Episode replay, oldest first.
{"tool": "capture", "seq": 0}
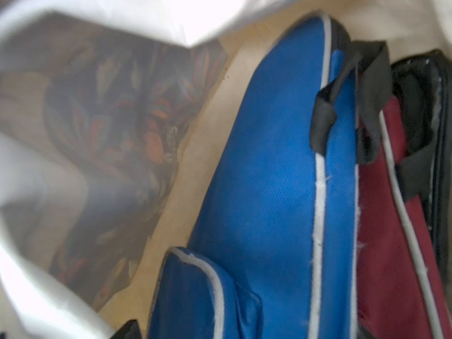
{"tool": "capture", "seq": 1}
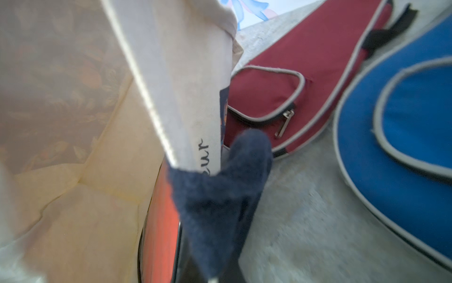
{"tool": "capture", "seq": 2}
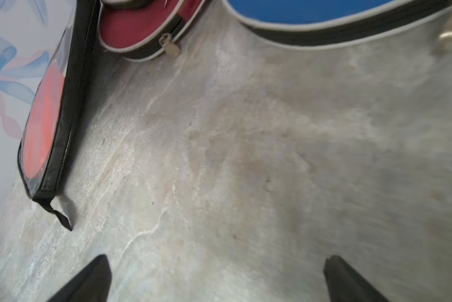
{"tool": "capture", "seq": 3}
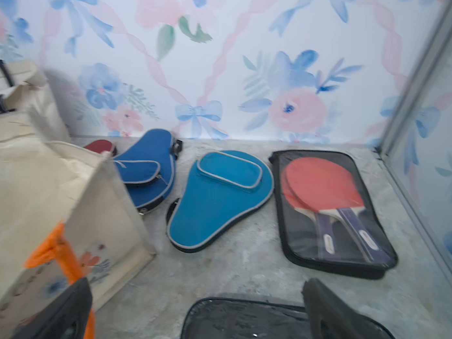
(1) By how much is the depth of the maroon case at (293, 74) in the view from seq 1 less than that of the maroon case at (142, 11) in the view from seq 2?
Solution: 5.5 centimeters.
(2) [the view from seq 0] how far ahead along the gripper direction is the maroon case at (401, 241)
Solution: 3.3 centimeters.
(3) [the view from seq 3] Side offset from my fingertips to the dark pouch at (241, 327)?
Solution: 5.7 centimeters right.
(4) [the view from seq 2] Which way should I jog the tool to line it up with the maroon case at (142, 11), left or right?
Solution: Left.
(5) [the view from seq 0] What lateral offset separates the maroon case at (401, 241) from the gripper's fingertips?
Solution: 7.3 centimeters right.
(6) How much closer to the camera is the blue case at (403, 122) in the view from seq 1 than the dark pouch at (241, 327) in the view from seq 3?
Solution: 22.7 centimeters.
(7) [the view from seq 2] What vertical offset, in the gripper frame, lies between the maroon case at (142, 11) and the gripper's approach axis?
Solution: 9.1 centimeters up.
